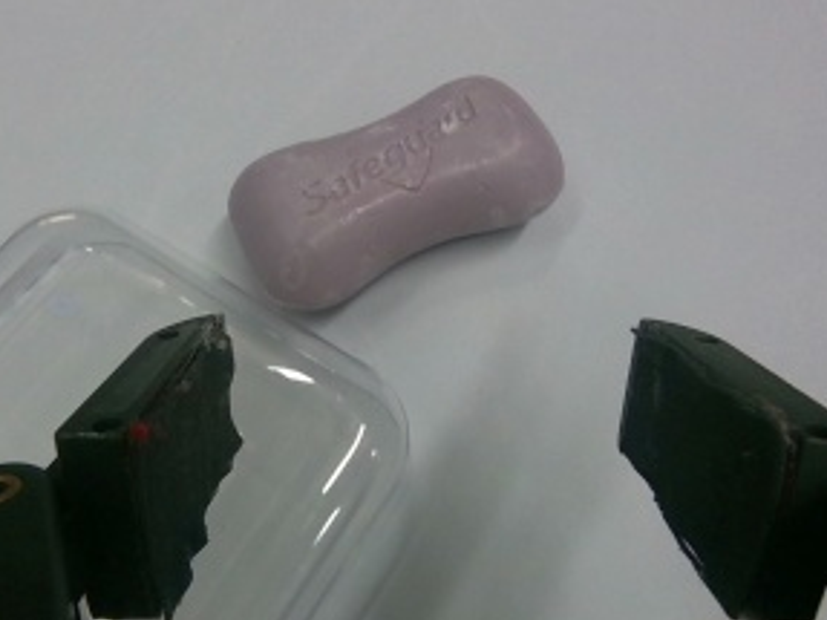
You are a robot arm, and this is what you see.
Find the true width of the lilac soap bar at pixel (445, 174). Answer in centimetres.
My estimate is 3.8 cm.
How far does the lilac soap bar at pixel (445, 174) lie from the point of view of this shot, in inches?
About 6.7 in from the camera.
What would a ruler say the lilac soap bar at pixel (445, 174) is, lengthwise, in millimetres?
91 mm end to end.
